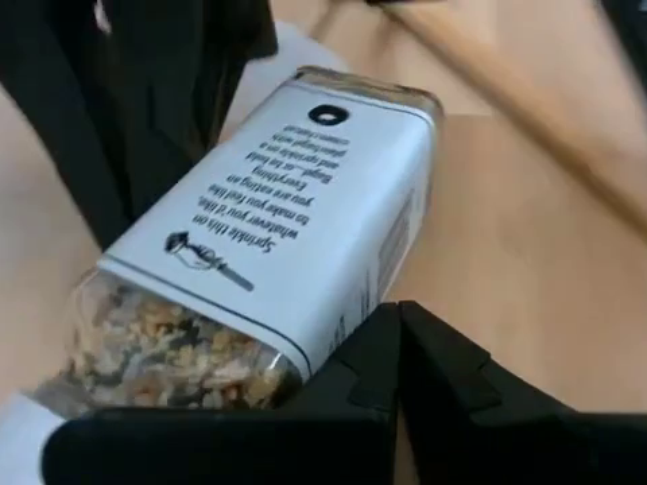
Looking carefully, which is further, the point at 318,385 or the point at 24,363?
the point at 24,363

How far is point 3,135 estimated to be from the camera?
0.511 feet

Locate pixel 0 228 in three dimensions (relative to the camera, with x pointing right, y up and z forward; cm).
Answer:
(-9.2, 0.4, 12.9)

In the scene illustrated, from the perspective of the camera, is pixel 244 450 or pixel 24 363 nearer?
pixel 244 450

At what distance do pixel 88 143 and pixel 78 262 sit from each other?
0.045 m

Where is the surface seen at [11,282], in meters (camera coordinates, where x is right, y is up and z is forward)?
(-0.081, -0.010, 0.116)

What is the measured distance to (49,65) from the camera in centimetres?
8.2

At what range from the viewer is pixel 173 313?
0.203ft

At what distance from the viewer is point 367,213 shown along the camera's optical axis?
7.3 cm

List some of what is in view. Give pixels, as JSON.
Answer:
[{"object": "clear jar", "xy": [262, 229]}]

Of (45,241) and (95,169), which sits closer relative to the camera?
(95,169)

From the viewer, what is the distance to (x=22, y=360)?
0.102 metres

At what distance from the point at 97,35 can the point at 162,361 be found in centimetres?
6.4

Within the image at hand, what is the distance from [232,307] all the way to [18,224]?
0.102m

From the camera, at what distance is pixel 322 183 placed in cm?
7.5

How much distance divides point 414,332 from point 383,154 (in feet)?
0.112

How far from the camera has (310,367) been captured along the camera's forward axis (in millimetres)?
64

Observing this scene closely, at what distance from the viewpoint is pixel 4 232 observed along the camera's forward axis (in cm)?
12.7
